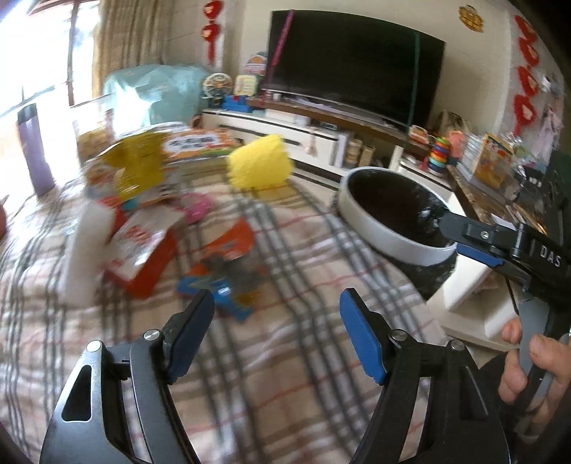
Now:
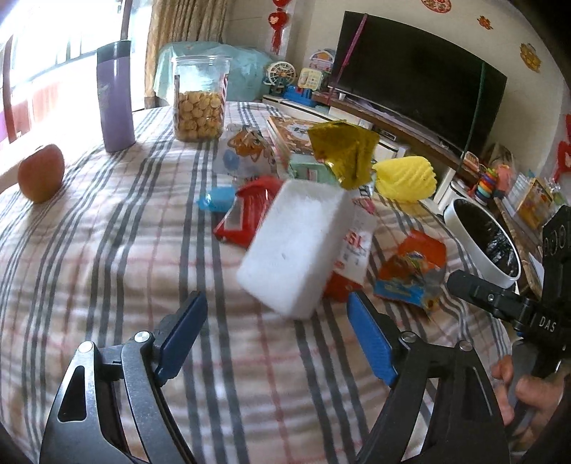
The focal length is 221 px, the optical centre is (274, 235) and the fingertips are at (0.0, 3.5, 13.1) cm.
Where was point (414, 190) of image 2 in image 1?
[260, 175]
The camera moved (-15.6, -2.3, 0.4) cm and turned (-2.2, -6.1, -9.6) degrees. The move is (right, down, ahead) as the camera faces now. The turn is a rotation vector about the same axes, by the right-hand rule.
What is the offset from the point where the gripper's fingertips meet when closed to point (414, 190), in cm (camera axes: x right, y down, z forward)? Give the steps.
In image 1: (260, 175)
Lens distortion: too large to triangulate
Depth ~ 23.9 cm
Right of the camera ~ 18.0 cm
Down from the camera ~ -5.8 cm
From the fingertips = (right, down, depth) - fingertips = (18.0, -5.8, 23.9) - (0.0, 3.5, 13.1) = (18.0, -9.3, 10.8) cm
Is that point where the fingertips would close? no
